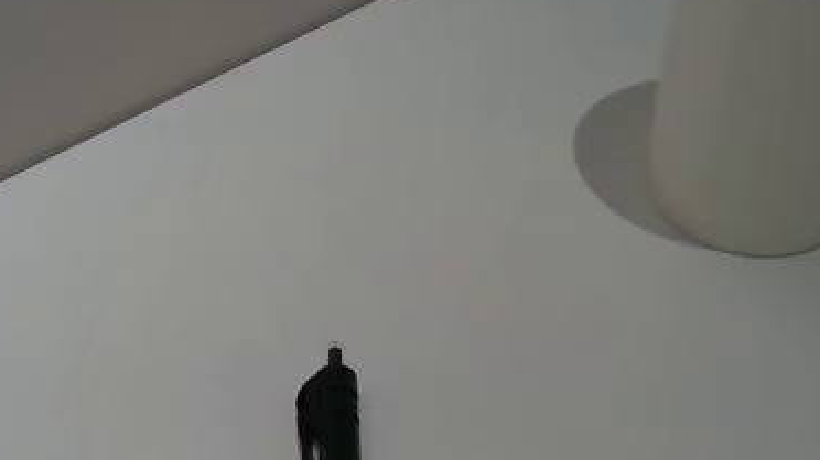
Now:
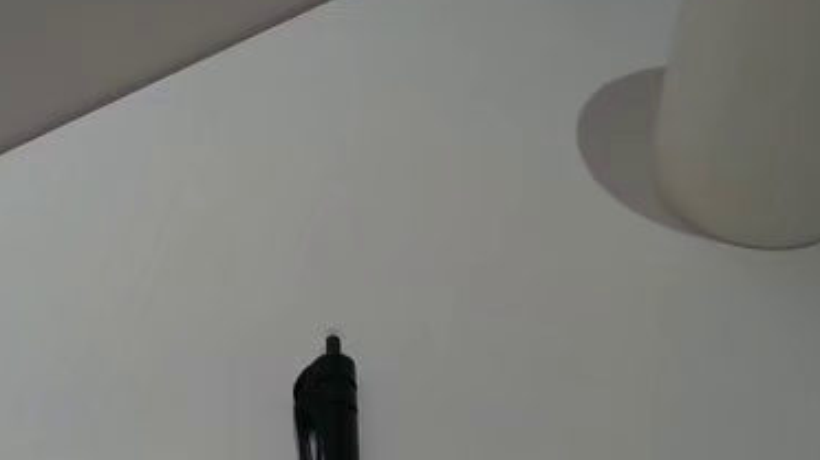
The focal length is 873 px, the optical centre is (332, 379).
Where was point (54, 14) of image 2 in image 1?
[59, 38]
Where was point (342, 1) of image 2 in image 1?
[342, 23]
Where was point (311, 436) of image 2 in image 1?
[314, 446]
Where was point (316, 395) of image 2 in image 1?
[318, 406]
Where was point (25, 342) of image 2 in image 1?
[31, 355]
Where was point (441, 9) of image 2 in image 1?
[439, 30]
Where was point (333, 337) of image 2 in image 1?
[335, 349]
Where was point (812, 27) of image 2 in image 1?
[799, 35]
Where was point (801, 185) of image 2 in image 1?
[795, 192]
